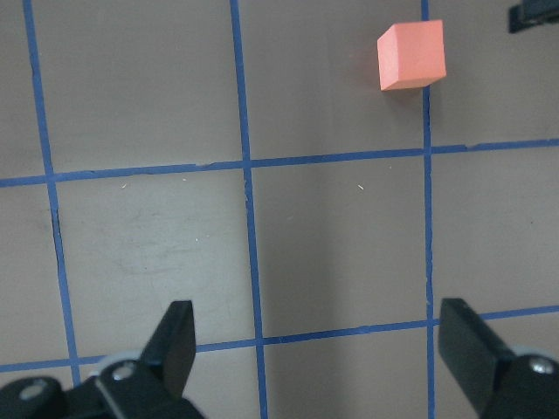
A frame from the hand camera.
The distance from the camera to pixel (221, 173) is 0.521 meters.
A straight line from pixel (4, 271) to pixel (221, 173) would be 0.295 meters long.
The estimated depth of pixel (231, 407) from the camera is 0.559 meters.
The z-distance from the camera to pixel (415, 378) is 0.583 meters.
Seen from the camera, pixel (442, 318) lies at a depth of 0.141 meters.
Pixel (368, 202) appears at a camera distance of 0.545 meters.
distance from pixel (368, 202) to pixel (231, 407) is roughly 0.337 meters
From pixel (442, 318) to pixel (415, 378) it is 0.505 meters.
